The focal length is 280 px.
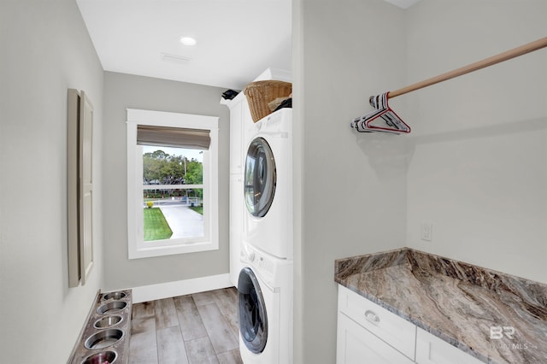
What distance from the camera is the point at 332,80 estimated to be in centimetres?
162

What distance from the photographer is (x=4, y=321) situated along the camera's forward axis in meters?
0.90

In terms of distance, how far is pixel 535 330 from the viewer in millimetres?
1054

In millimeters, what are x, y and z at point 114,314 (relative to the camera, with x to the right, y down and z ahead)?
(-1301, 1090, 2264)

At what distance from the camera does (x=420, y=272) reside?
1760 millimetres

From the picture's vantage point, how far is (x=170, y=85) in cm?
331

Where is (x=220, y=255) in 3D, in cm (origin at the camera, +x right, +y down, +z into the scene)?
(-69, 96, 361)

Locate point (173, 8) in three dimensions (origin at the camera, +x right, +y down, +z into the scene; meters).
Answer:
(-0.69, -1.20, 1.92)

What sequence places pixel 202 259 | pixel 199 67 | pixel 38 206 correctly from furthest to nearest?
pixel 202 259 > pixel 199 67 > pixel 38 206

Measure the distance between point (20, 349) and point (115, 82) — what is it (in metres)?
2.80

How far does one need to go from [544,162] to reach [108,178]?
3543 mm

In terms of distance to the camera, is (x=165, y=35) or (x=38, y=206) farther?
(x=165, y=35)

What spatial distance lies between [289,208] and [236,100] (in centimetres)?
202

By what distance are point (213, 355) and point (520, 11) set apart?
2.94m

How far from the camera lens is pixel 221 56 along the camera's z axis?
8.74 feet

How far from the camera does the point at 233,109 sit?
3447mm

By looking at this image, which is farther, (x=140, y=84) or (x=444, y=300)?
(x=140, y=84)

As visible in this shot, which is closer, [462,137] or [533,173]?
[533,173]

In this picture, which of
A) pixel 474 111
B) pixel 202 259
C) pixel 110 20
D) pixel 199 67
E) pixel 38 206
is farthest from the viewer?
pixel 202 259

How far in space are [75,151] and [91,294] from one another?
1318mm

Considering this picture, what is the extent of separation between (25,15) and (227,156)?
8.47ft

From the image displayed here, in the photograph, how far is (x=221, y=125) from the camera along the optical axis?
3566 mm

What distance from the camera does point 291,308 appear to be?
1662mm
